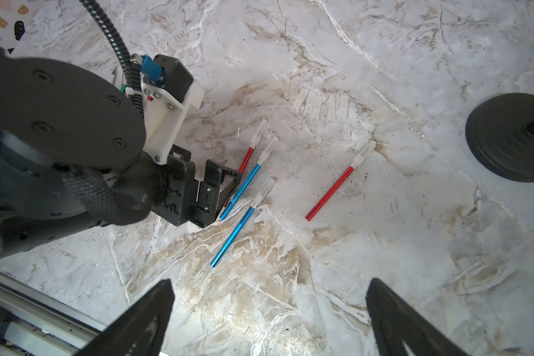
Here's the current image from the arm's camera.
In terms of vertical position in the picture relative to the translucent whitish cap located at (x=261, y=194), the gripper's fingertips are further down.
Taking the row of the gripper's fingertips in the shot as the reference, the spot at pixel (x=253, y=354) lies below it.
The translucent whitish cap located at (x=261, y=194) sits 20 cm from the gripper's fingertips.
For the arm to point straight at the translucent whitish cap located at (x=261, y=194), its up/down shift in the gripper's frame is 6 cm down.
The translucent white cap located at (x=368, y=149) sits 25 cm from the gripper's fingertips.
